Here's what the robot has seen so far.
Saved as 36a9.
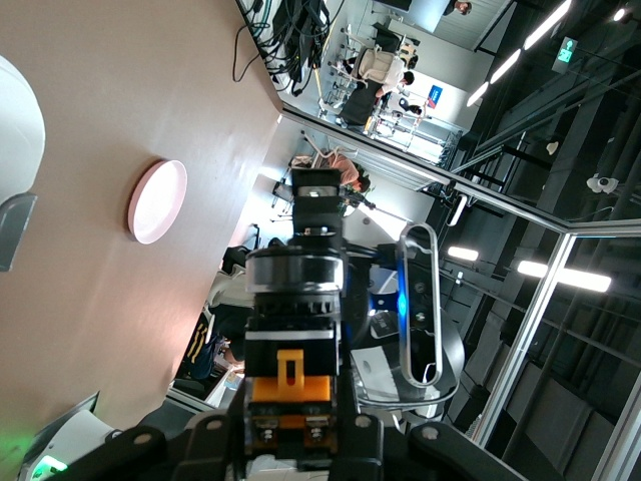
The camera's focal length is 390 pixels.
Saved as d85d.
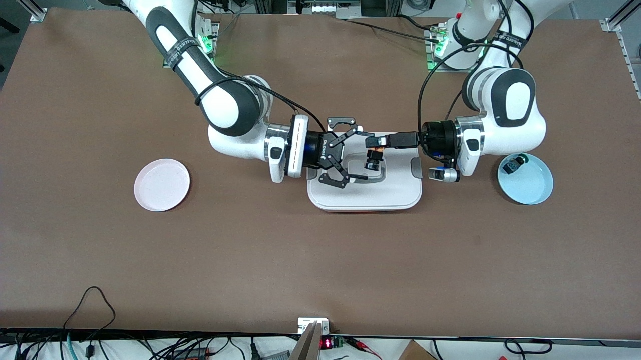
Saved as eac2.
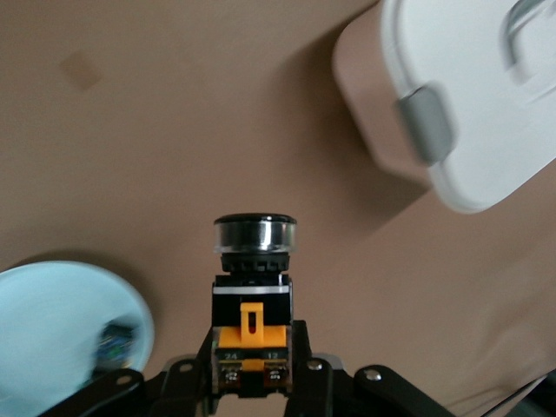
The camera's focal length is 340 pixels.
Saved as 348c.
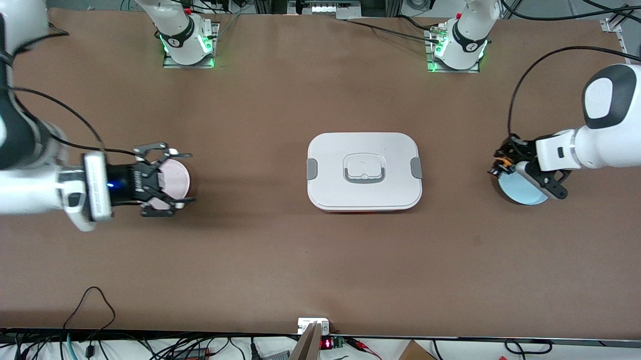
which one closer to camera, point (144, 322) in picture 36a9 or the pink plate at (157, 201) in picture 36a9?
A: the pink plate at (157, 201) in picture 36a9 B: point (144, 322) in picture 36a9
A
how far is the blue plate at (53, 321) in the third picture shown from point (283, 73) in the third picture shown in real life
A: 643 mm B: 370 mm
B
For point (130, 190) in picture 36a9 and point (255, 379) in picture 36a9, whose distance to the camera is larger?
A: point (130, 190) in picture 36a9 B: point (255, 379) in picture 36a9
A
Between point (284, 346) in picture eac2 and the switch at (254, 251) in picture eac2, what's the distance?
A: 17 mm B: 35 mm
B
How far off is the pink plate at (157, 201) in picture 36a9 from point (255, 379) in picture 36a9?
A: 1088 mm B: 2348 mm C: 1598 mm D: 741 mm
D
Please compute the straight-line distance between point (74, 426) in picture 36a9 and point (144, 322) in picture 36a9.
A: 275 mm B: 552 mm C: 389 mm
A
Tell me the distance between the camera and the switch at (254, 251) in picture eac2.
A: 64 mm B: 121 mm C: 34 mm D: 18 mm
B
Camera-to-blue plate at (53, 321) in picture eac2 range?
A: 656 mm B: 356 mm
B
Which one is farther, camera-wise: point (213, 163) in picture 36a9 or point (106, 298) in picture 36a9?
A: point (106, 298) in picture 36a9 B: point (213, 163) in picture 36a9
B
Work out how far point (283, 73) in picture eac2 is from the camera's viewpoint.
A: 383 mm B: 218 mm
A
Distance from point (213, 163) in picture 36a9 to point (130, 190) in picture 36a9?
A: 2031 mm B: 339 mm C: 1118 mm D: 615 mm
B
